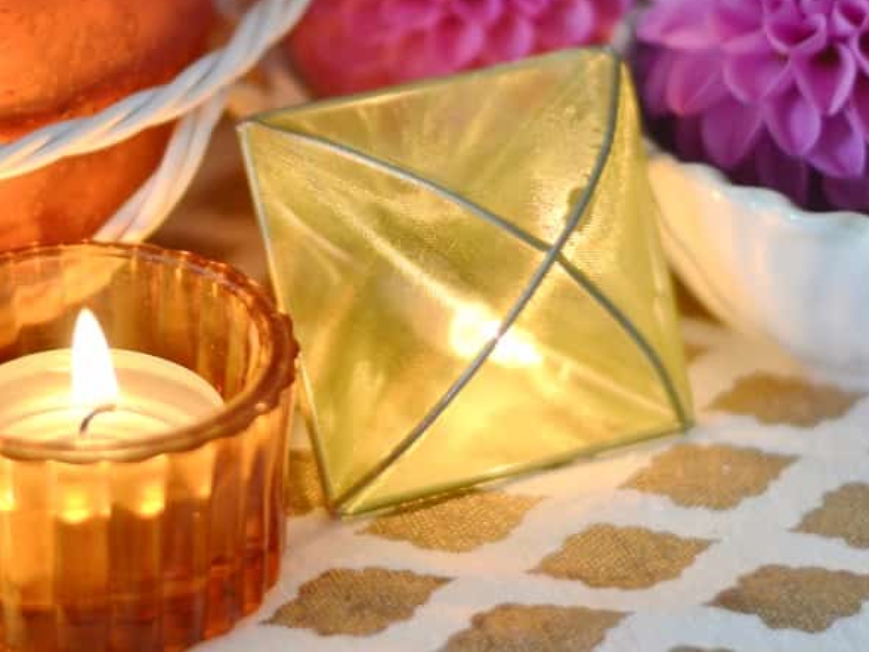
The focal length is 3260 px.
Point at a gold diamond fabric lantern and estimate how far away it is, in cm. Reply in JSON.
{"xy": [472, 277], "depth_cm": 47.0}
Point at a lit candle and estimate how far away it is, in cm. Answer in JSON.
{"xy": [86, 394], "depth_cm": 45.2}
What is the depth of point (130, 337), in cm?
47.1
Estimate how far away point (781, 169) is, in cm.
49.8
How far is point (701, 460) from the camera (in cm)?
48.6
